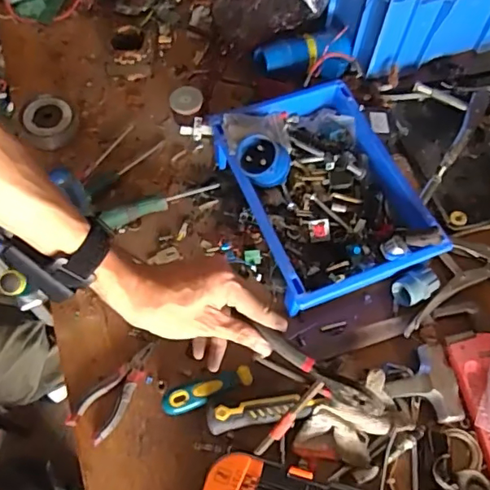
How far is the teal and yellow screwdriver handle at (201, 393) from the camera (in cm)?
62.3
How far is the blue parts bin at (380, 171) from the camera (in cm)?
70.9
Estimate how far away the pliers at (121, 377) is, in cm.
63.3
